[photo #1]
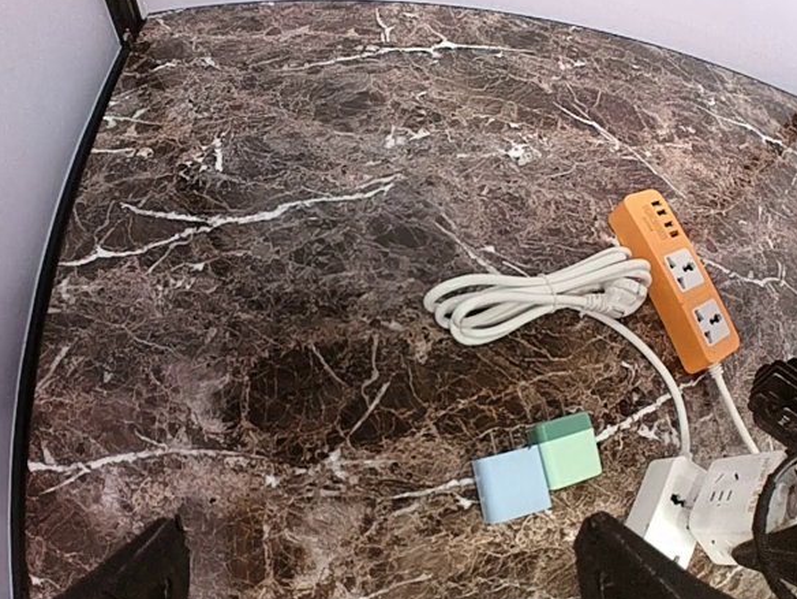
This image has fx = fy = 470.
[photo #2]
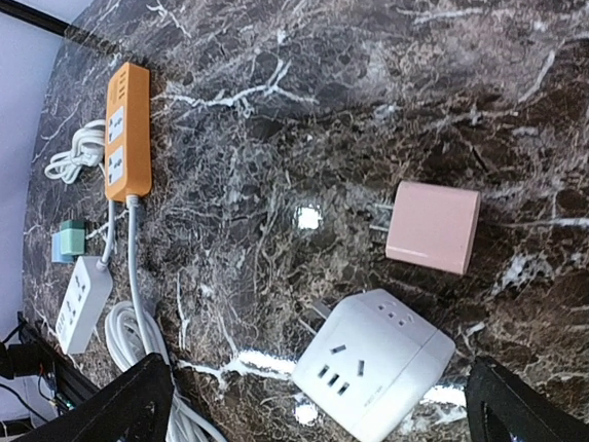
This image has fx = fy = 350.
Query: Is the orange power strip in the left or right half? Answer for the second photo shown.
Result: left
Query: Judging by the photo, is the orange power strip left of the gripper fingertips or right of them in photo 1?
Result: right
